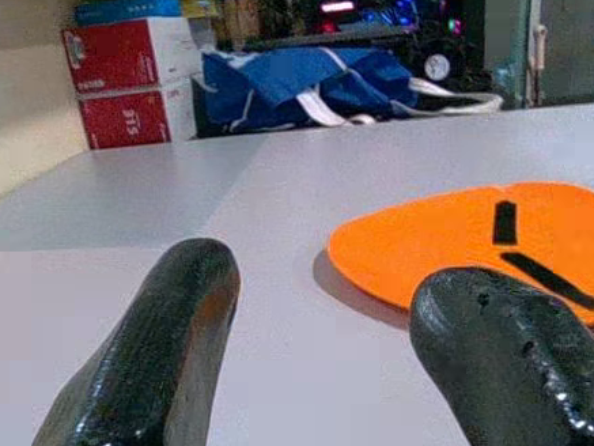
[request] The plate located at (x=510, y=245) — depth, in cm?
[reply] 42.9 cm
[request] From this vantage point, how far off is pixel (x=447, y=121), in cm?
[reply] 86.2 cm
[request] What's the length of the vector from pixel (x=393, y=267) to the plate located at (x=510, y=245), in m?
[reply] 0.096 m
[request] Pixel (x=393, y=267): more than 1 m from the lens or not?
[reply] No
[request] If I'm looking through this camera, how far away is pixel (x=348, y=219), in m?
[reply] 0.519 m
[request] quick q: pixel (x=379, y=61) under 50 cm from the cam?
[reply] No
